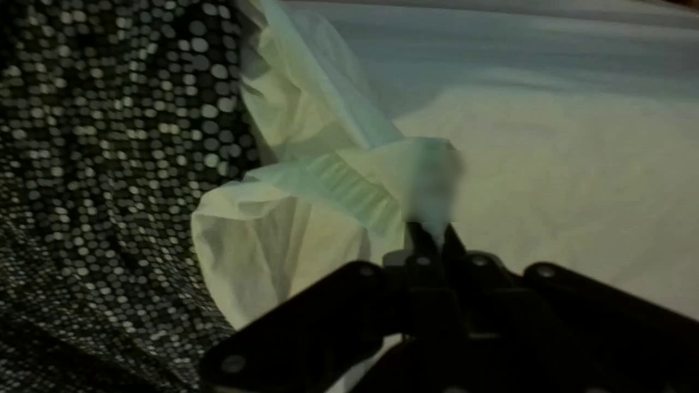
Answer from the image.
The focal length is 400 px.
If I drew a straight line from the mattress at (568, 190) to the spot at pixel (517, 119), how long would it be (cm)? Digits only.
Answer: 9.7
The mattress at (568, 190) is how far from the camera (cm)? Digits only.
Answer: 39.2
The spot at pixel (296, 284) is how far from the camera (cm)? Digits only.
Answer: 44.3
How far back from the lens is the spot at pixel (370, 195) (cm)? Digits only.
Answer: 17.0
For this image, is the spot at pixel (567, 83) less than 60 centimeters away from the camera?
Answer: Yes
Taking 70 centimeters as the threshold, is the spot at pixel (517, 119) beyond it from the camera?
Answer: No
